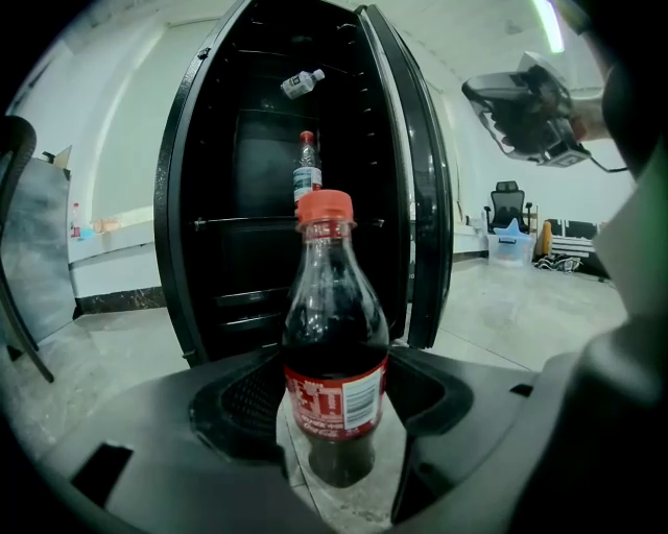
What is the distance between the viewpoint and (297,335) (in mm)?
68

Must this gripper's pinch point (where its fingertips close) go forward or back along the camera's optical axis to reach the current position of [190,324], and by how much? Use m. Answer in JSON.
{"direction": "forward", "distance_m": 0.027}

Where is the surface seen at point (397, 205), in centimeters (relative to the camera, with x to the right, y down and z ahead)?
(11.7, -11.6, 26.3)

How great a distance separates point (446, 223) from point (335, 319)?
24.6 cm

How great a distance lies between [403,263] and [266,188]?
0.438 metres

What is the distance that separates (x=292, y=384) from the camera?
2.68 inches

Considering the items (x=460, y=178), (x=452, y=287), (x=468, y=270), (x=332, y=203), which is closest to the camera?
(x=332, y=203)

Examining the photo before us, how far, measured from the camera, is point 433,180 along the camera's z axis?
20.5 centimetres

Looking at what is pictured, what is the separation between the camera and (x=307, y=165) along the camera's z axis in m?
0.302

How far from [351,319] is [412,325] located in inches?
9.82

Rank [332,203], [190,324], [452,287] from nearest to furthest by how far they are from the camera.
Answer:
1. [332,203]
2. [190,324]
3. [452,287]

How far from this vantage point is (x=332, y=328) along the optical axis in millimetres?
64

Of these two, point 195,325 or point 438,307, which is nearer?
point 195,325

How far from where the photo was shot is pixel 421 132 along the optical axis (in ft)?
0.650

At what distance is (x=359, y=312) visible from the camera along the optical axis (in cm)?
6.8

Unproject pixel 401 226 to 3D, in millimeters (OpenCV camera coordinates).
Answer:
(125, -78, 267)

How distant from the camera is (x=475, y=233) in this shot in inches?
58.26

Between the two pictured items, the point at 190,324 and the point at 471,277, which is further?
the point at 471,277

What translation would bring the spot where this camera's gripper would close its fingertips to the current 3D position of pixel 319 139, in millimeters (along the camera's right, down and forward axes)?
(-52, -497, 333)

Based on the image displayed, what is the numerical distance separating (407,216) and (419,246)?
0.070 metres

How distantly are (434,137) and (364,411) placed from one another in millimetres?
359

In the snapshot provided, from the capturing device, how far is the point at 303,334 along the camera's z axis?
2.63 inches

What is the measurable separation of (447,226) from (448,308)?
1.266 ft

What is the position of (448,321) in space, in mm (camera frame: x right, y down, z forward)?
(334, 152, 382)

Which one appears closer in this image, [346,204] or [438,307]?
[346,204]

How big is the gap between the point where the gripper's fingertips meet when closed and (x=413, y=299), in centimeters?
19.5

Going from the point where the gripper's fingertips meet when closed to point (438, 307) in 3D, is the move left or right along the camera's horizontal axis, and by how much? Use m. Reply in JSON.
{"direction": "right", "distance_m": 0.169}
